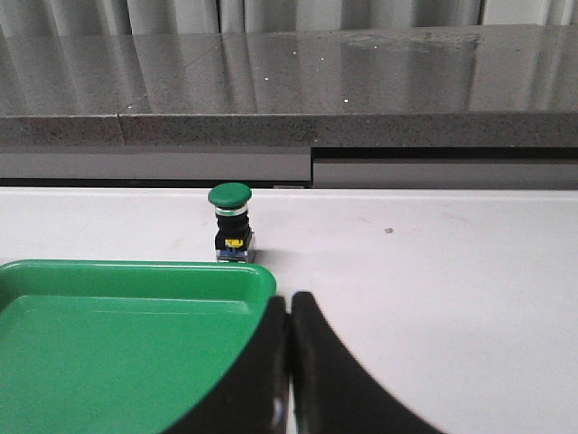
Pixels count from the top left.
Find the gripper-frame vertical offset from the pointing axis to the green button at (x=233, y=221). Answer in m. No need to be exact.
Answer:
It's 0.08 m down.
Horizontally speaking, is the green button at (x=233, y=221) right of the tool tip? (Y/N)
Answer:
N
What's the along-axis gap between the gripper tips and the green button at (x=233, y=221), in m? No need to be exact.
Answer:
0.26 m along the approach axis.
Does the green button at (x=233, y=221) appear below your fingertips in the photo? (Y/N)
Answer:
N.
